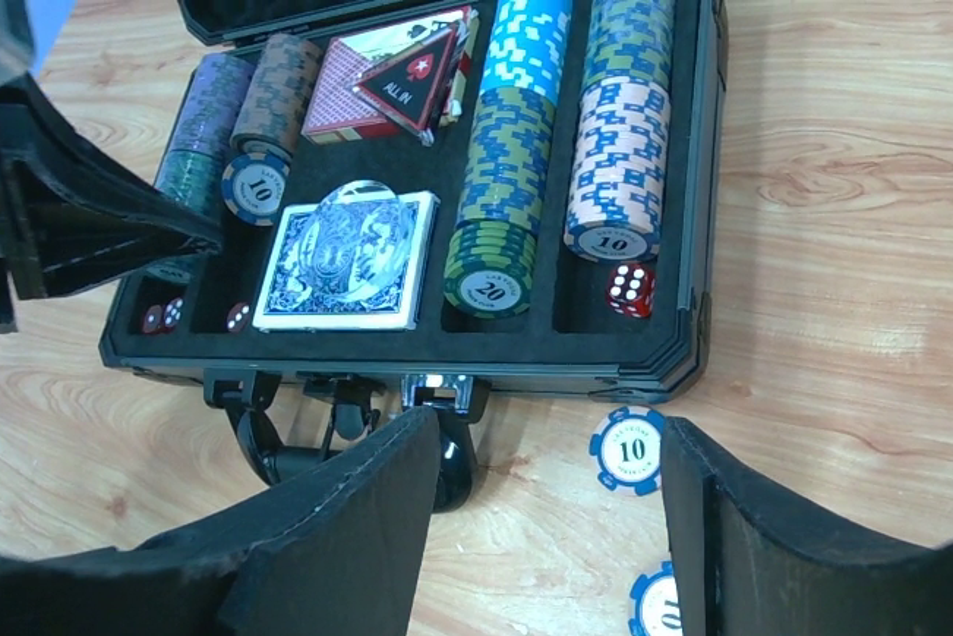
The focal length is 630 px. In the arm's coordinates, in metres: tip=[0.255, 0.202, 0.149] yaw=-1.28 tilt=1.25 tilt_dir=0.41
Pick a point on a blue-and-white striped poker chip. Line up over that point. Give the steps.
Blue-and-white striped poker chip: at (622, 447)
Going straight down, the gripper lands at: (668, 493)
Gap right in the picture ≈ -0.019 m
Gap up in the picture ≈ 0.020 m
Picture right, in the arm's axes = (cos(yaw), sin(yaw)) = (cos(-1.28), sin(-1.28)) = (0.287, -0.958)
Picture up, in the arm's axes = (-sin(yaw), cos(yaw)) = (0.958, 0.287)
Move = gap right · picture right + gap up · picture up = -0.019 · (0.287, -0.958) + 0.020 · (0.958, 0.287) = (0.014, 0.024) m
New position = tip + move = (0.255, 0.202) + (0.014, 0.024) = (0.269, 0.226) m
Length of the move = √(0.014² + 0.024²) = 0.028 m
Lined up to begin with (within 0.02 m)? 0.028 ≥ 0.02, so no
